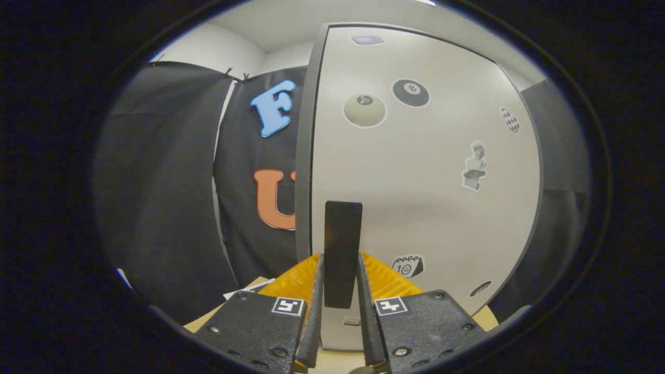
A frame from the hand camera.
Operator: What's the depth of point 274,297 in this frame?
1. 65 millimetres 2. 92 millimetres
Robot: 1.
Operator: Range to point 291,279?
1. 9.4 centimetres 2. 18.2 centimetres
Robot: 1.
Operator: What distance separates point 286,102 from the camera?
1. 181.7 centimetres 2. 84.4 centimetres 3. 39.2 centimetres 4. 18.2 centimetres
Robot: 2.
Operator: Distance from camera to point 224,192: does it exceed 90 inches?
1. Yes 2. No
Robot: 2.
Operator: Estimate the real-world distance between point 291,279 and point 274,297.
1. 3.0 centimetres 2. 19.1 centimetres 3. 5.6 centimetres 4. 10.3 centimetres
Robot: 1.
